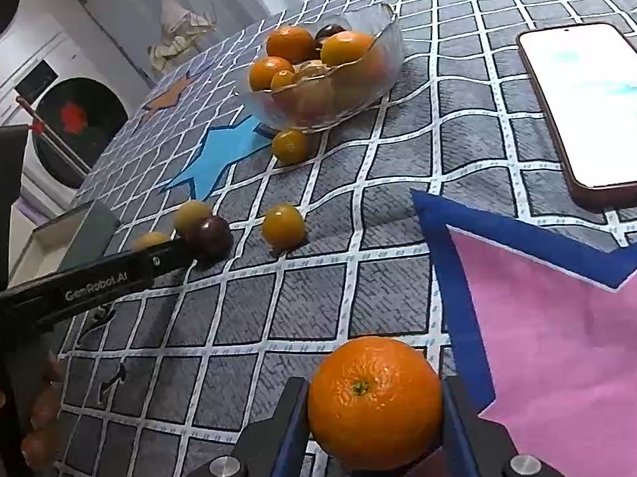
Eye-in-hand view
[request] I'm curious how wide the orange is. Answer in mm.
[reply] 36 mm or so.
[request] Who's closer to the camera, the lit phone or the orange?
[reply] The orange is the nearer one.
